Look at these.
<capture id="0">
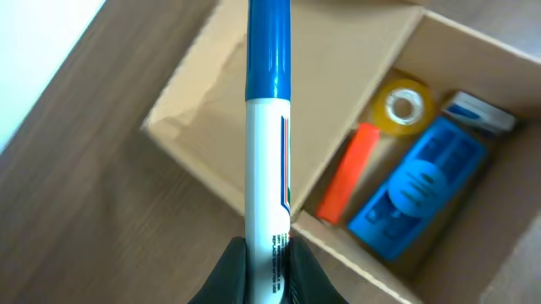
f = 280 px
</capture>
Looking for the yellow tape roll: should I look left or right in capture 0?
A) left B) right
B
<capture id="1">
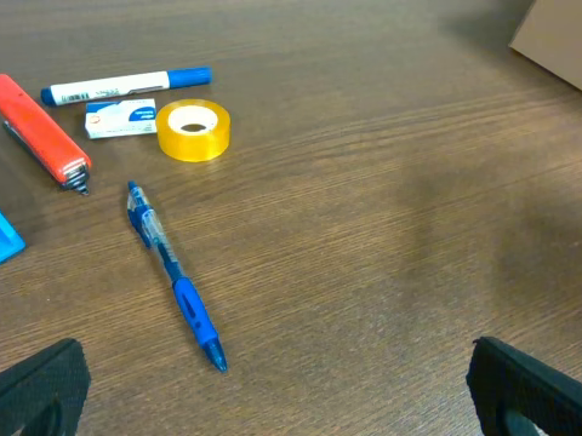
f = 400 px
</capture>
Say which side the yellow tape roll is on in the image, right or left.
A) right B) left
B
